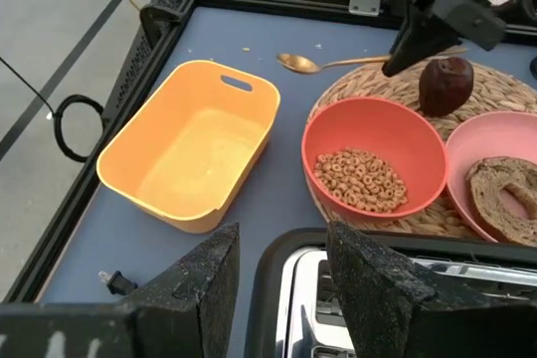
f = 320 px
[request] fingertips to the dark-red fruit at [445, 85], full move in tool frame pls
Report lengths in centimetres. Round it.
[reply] 21 cm right, 3 cm up, 31 cm forward
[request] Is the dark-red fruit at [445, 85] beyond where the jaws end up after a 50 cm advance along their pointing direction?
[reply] no
